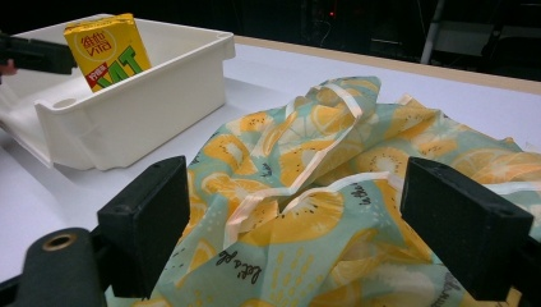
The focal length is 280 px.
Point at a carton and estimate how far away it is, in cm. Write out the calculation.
Position in the image: (109, 53)
Endpoints: (75, 60), (138, 34)
Size in pixels = √((138 - 75)² + (60 - 34)²) = 68 px
Real size ≈ 6.5 cm
Depth = focal length × real size / size in pixels = 280 × 6.5 / 68 = 26.8 cm
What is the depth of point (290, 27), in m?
1.615
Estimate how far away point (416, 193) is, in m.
0.088
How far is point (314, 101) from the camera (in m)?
0.249
